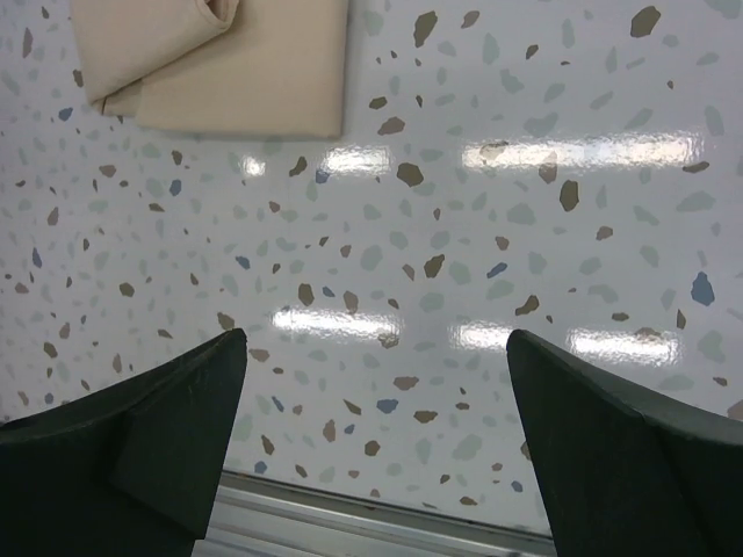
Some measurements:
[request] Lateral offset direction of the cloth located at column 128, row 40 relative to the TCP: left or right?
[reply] The side of the gripper that the cloth located at column 128, row 40 is on is the left.
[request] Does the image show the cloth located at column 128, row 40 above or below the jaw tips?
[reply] In the image, the cloth located at column 128, row 40 is above the jaw tips.
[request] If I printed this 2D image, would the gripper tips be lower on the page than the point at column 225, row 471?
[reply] No.
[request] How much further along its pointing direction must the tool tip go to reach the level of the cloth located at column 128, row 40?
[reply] Moving straight along its axis, the tool tip reaches the level of the cloth located at column 128, row 40 after 29.1 centimetres.
